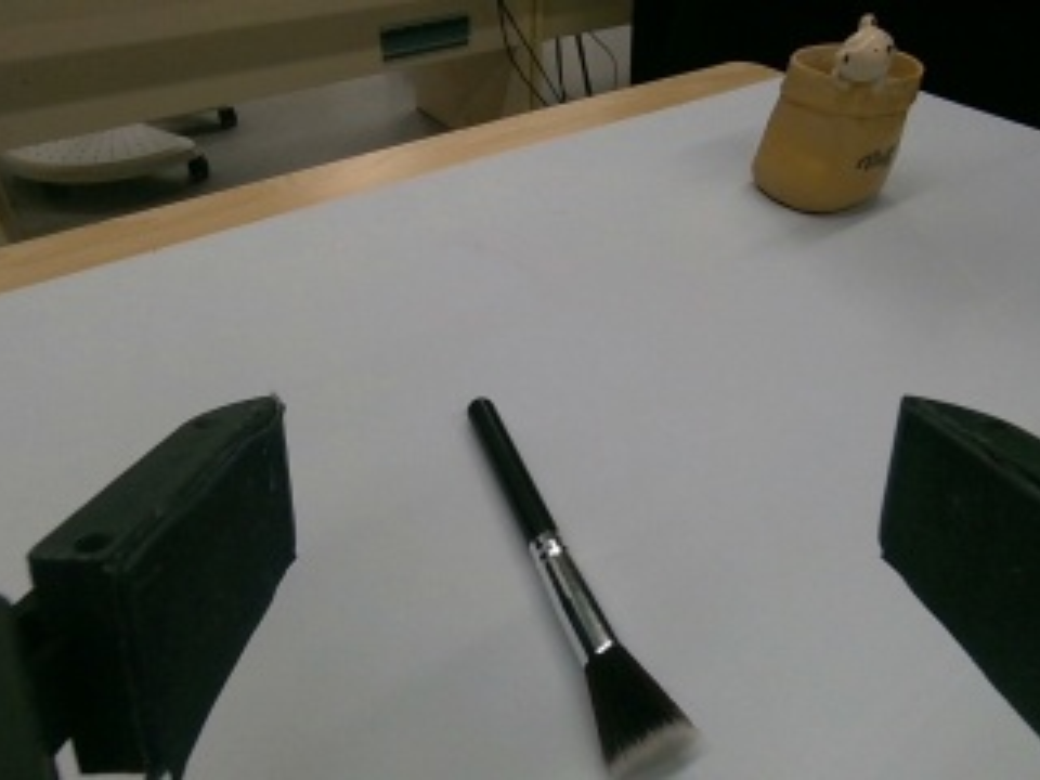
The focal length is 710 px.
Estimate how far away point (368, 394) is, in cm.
30.4
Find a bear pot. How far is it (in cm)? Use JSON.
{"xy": [833, 131], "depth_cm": 39.5}
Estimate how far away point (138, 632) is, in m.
0.06
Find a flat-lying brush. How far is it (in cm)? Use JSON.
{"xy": [563, 586], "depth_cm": 22.5}
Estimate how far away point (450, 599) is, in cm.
23.0
